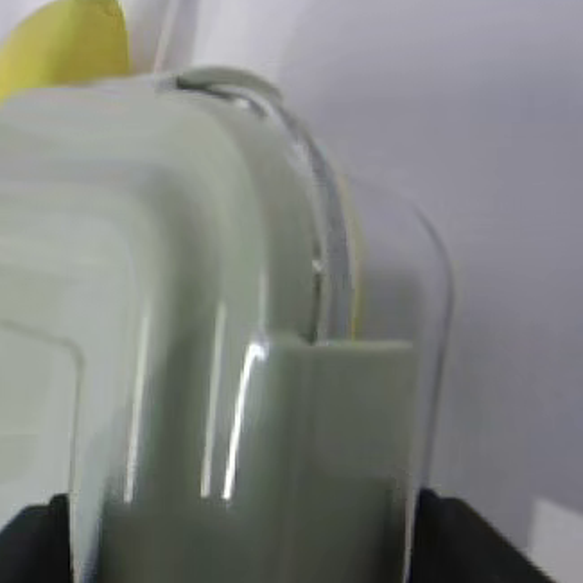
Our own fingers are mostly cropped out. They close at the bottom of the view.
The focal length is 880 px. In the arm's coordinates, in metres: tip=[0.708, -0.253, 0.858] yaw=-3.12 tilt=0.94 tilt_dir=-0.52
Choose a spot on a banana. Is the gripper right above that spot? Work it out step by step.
Banana: at (74, 40)
Going straight down, the gripper lands at: (235, 555)
Error right in the picture ≈ -0.080 m
Error up in the picture ≈ 0.100 m
Picture right, in the arm's axes = (cos(yaw), sin(yaw)) = (cos(-3.12), sin(-3.12)) = (-1.000, -0.022)
Picture up, in the arm's axes = (-sin(yaw), cos(yaw)) = (0.022, -1.000)
Move = error right × picture right + error up × picture up = -0.080 × (-1.000, -0.022) + 0.100 × (0.022, -1.000) = (0.082, -0.098) m
Target = tip + move = (0.708, -0.253) + (0.082, -0.098) = (0.790, -0.351) m
Length of the move = √(0.082² + (-0.098)²) = 0.128 m
Lined up (within 0.02 m)? 0.128 ≥ 0.02, so no
